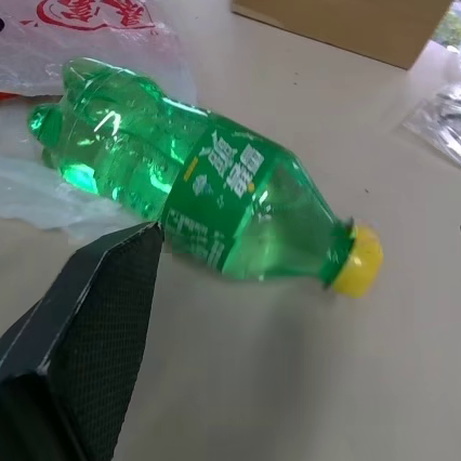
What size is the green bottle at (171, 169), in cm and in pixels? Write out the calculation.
Real span ≈ 15.9 cm
Edges: (43, 105), (375, 273)
Apparent span = √((375 - 43)² + (273 - 105)²) = 372 px
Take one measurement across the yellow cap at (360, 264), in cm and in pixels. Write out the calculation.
Real span ≈ 3.1 cm
Edges: (348, 296), (373, 231)
Apparent span = √((373 - 348)² + (296 - 231)²) = 70 px
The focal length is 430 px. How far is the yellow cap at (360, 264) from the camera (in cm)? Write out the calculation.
Depth = focal length × real span / apparent span = 430 × 3.1 / 70 = 19.0 cm
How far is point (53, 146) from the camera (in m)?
0.176
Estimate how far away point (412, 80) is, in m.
0.449
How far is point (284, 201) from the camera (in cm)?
17.3
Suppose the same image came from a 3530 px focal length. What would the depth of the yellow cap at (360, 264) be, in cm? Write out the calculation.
Depth = focal length × real span / apparent span = 3530 × 3.1 / 70 = 156.3 cm
